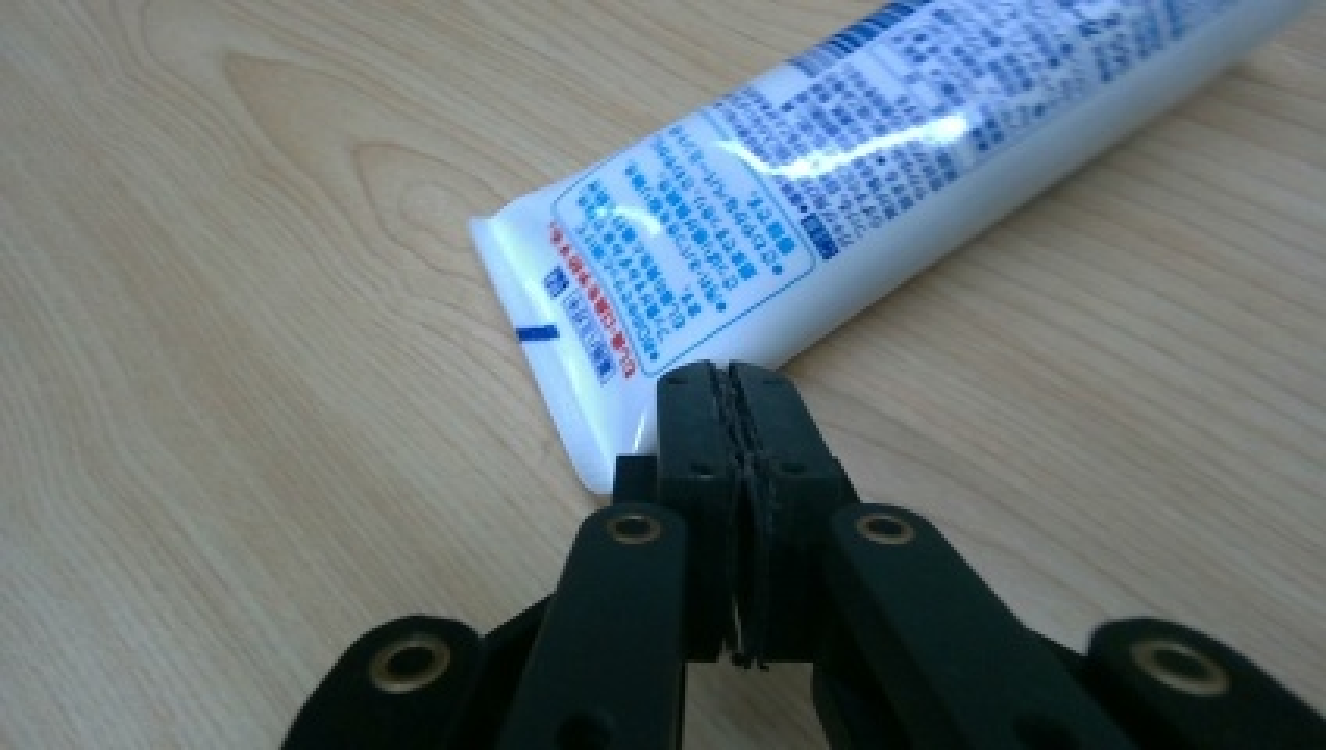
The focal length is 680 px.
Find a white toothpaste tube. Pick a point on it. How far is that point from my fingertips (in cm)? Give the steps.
Where the fingertips would meet: pixel (715, 414), depth ≈ 11.2 cm
White toothpaste tube: pixel (702, 251), depth ≈ 11.3 cm
Ahead = object depth - fingertip depth = 11.3 - 11.2 = 0.1 cm
Right of the fingertips ≈ -0.2 cm
Down from the fingertips ≈ -2.7 cm
Straight-line distance = sqrt(ahead^2 + right^2 + down^2) = sqrt(0.1^2 + (-0.2)^2 + (-2.7)^2) = 2.7 cm
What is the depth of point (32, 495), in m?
0.128
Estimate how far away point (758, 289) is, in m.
0.111
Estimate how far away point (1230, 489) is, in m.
0.102
